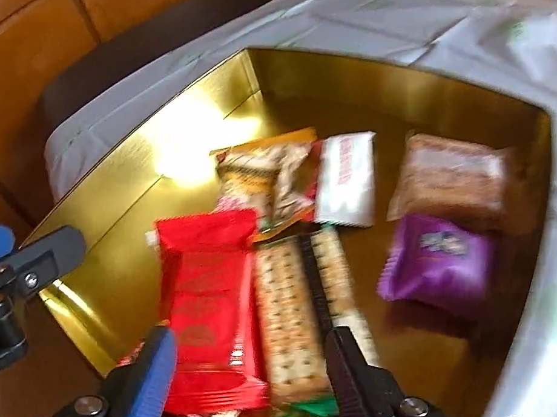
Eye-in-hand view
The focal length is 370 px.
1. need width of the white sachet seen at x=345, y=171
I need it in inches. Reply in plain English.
The real width of the white sachet seen at x=345, y=171 is roughly 1.4 inches.
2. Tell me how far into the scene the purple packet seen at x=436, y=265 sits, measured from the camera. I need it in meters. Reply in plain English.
The depth of the purple packet seen at x=436, y=265 is 0.153 meters.
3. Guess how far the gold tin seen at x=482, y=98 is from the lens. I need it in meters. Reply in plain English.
The gold tin seen at x=482, y=98 appears at a camera distance of 0.209 meters.
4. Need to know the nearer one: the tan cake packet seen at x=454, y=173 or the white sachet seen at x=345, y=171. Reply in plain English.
For the tan cake packet seen at x=454, y=173 versus the white sachet seen at x=345, y=171, closer to the camera is the tan cake packet.
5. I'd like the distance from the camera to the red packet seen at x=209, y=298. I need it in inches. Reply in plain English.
The camera is separated from the red packet seen at x=209, y=298 by 7.3 inches.
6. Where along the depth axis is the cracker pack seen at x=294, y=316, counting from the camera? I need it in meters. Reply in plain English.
From the viewpoint of this photo, the cracker pack seen at x=294, y=316 is 0.175 meters away.
